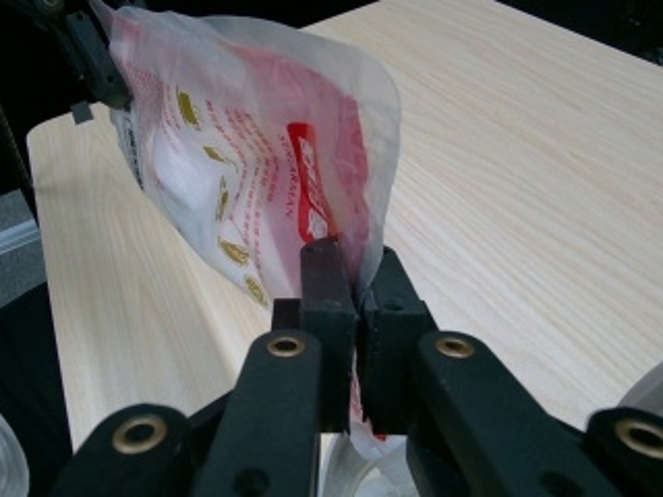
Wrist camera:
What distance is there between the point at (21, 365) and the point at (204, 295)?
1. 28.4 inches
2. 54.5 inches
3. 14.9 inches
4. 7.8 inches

4. 7.8 inches

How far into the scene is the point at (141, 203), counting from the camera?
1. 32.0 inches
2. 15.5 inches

2. 15.5 inches

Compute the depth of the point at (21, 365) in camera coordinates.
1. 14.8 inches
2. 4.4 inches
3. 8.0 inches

1. 14.8 inches

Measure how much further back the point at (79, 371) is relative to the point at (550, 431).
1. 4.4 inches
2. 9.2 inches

2. 9.2 inches

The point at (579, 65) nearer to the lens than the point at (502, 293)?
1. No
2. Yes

1. No

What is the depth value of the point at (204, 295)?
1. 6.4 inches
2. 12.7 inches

2. 12.7 inches

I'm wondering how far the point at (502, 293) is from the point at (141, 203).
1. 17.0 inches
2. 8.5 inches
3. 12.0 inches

3. 12.0 inches

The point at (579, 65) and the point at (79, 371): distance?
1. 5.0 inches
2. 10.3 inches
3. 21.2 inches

3. 21.2 inches

